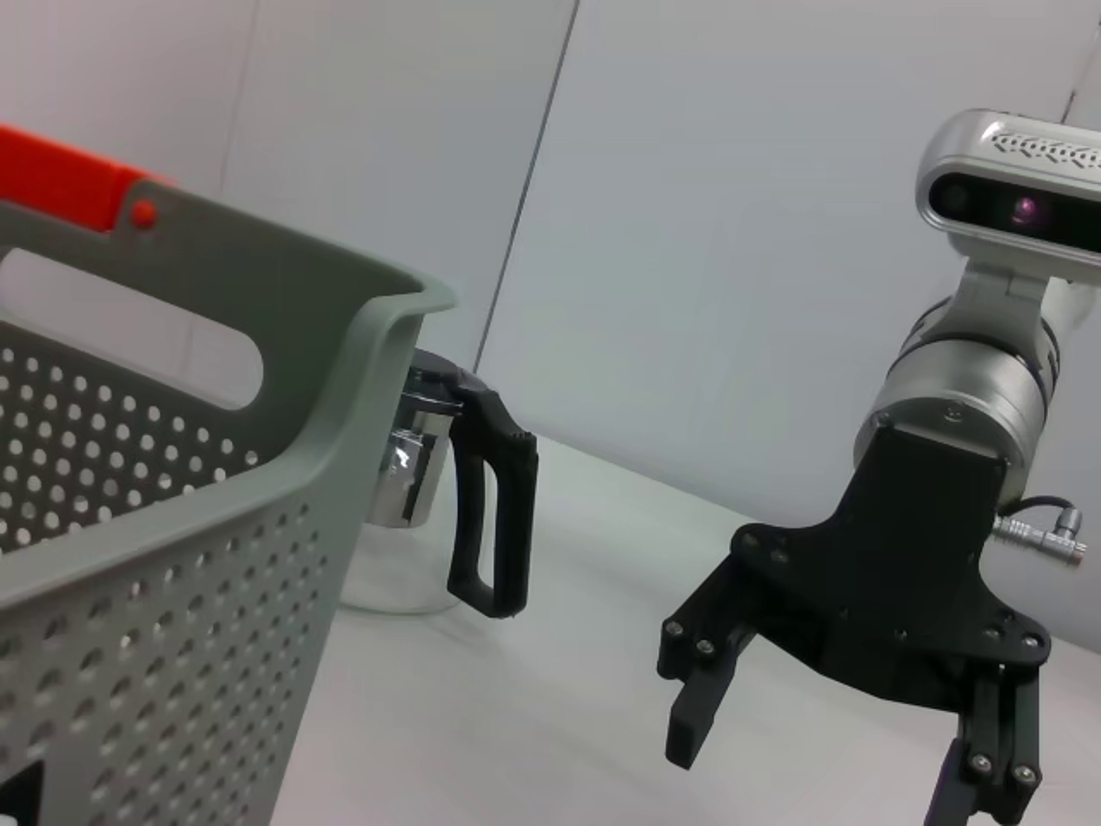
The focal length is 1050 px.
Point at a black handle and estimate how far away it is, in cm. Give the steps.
Location: (487, 437)
Edge pixels: (490, 616), (495, 393)
Apparent size = √((495 - 490)² + (616 - 393)²) = 223 px
Real size ≈ 10.8 cm
Distance from the camera = focal length × real size / apparent size = 1050 × 10.8 / 223 = 50.9 cm
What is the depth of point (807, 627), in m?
0.34
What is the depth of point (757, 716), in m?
0.53
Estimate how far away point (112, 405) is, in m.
0.35
